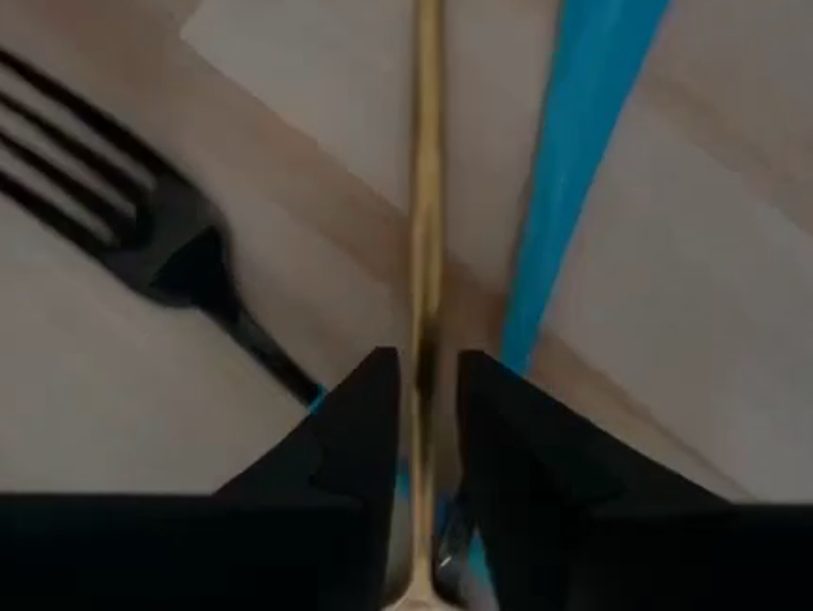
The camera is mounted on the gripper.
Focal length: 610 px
> For alignment with the dark fork at (161, 248), is a left correction of the hand required?
yes
> Relative to the claw's center line in the wrist camera, how far up or down is the dark fork at (161, 248)? (Unit: cm)
Go 2.0 cm up.
